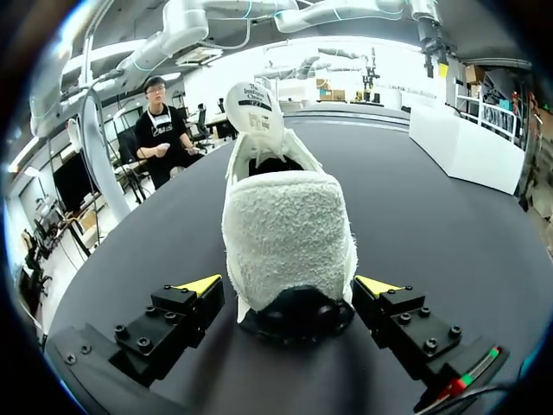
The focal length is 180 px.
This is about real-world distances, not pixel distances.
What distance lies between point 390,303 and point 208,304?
9.5 centimetres

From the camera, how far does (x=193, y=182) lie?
359mm

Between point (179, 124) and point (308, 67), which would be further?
point (179, 124)

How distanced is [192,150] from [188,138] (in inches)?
9.30

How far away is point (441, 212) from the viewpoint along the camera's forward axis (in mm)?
202

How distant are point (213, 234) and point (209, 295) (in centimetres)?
13.7

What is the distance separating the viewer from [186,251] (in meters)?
0.196

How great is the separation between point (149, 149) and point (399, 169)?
149.0 cm

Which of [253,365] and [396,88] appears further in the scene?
[396,88]

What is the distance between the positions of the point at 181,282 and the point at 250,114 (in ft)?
0.601

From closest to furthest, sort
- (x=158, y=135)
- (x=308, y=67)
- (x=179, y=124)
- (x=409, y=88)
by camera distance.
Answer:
(x=158, y=135), (x=308, y=67), (x=179, y=124), (x=409, y=88)

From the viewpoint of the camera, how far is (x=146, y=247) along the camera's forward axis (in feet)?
0.665

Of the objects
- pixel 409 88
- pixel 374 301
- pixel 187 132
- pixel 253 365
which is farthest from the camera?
pixel 409 88

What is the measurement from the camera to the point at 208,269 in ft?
0.564

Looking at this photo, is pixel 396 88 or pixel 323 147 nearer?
pixel 323 147

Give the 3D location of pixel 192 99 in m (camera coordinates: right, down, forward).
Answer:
(-3.095, -3.622, 4.395)

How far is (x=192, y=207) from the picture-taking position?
0.277m

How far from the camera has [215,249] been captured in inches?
7.70

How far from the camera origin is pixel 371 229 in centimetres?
19.7

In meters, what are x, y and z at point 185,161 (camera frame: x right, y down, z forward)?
(-0.912, -0.455, 1.373)

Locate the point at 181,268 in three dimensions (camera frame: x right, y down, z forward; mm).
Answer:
(-121, 63, 173)

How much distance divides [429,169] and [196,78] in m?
6.395

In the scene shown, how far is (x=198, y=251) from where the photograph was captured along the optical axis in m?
0.194
